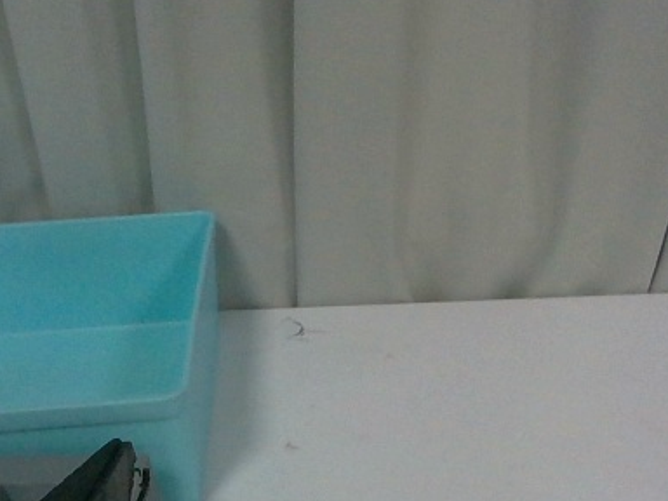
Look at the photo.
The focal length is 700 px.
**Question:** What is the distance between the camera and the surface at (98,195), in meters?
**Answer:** 0.561 m.

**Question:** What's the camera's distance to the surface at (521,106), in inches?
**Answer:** 21.0 in.

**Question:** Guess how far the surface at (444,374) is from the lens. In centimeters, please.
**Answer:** 53.5 cm.

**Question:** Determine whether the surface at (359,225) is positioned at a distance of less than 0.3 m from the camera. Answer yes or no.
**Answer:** No.

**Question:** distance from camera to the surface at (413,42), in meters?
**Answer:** 0.501 m.

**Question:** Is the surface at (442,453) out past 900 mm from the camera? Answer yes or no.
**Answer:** No.

